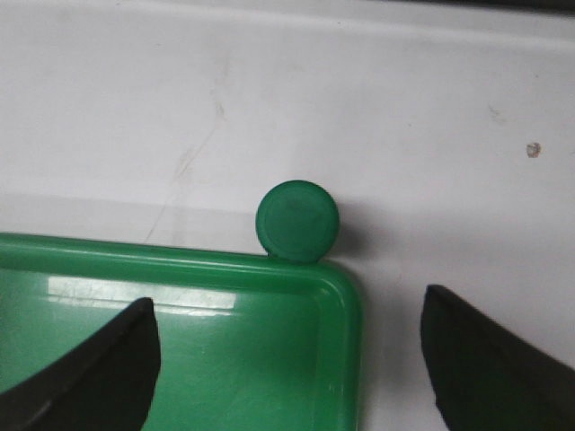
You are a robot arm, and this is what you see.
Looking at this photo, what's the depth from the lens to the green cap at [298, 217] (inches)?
~8.0 inches
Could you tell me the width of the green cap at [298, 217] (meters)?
~0.038 meters
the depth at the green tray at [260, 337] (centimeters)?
~27.1 centimeters
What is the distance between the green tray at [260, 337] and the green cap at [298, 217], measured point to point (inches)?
~4.1 inches
